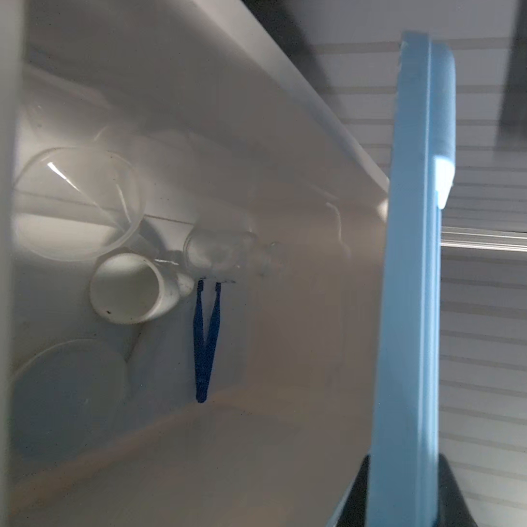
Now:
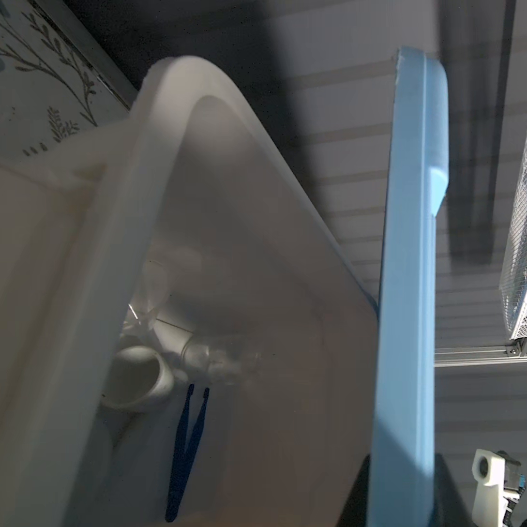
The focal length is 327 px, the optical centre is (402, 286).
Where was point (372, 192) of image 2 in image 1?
[406, 17]
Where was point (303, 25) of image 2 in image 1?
out of view
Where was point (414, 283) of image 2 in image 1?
moved
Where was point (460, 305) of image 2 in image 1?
[497, 186]
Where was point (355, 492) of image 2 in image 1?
on the gripper
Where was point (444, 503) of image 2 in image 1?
on the gripper
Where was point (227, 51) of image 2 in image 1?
out of view
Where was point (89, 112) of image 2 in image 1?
out of view
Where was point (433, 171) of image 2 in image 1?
moved
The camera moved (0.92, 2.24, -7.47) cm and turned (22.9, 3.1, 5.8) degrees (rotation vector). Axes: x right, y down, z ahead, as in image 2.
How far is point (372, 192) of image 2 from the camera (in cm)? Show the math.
In image 1: (406, 17)
Lens distortion: small, but non-square pixels can throw off triangulation
Depth ~ 42.4 cm
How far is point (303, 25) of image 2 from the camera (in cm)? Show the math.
In image 1: out of view, so can't triangulate
Depth ~ 27.0 cm
